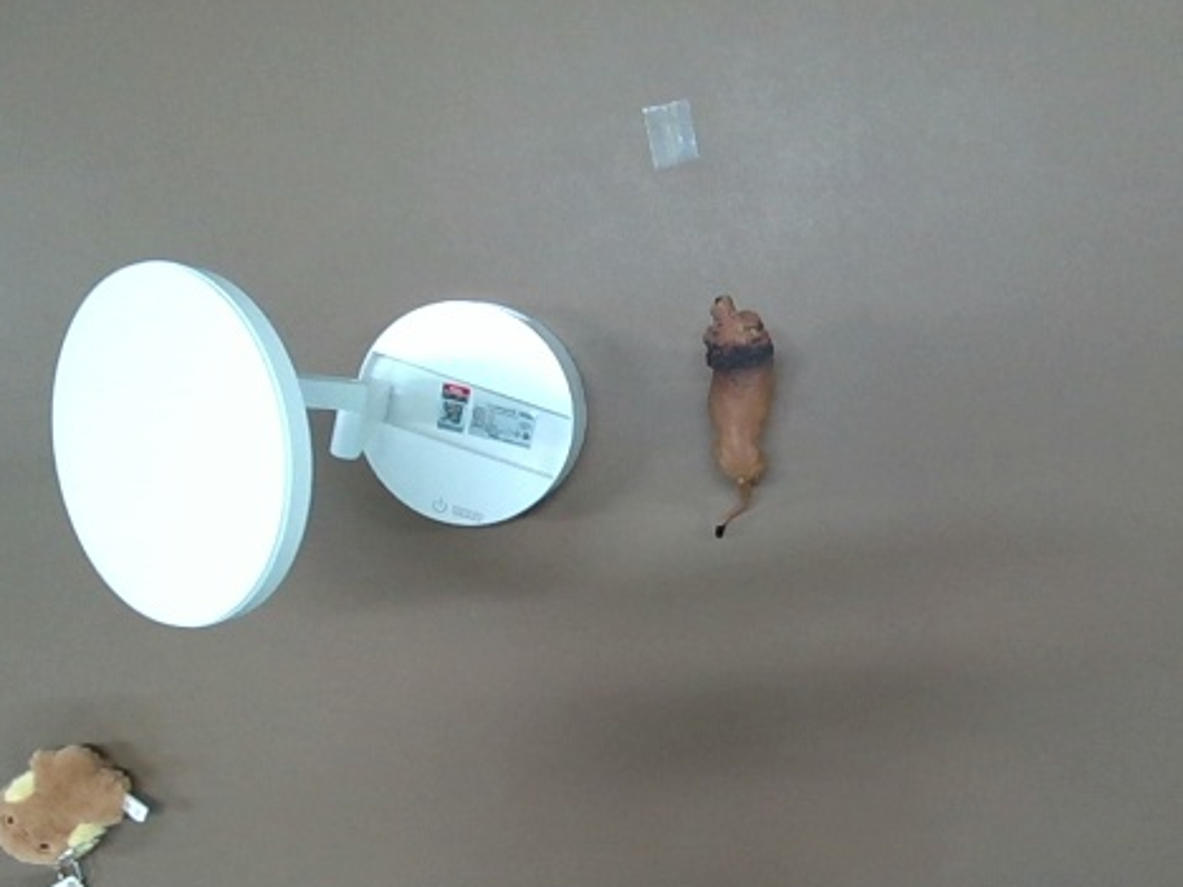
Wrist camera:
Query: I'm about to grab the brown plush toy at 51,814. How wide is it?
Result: That'd be about 3.1 in.
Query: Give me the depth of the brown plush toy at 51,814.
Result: I'd estimate 23.2 in.
